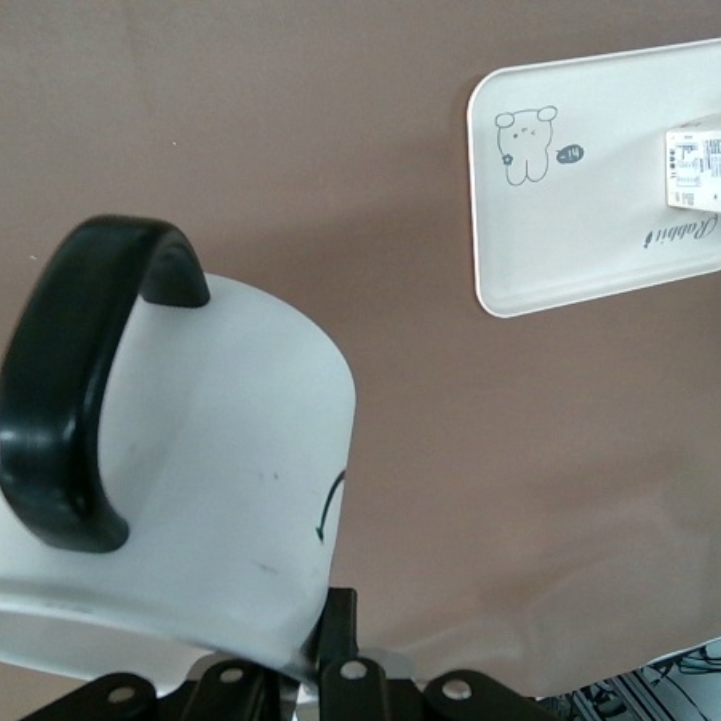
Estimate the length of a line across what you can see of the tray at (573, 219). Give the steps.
True size: about 22.3 cm
Edge pixels: (607, 55), (640, 286)
Size in the image = sqrt((640 - 607)^2 + (286 - 55)^2) = 233 px
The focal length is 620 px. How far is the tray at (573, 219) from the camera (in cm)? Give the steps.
Distance = focal length * true size / size in the image = 620 * 22.3 / 233 = 59.3 cm
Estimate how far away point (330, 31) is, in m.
0.477
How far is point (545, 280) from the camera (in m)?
0.608
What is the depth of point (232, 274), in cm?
53.1
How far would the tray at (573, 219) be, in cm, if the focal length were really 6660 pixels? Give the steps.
Distance = focal length * true size / size in the image = 6660 * 22.3 / 233 = 637.4 cm
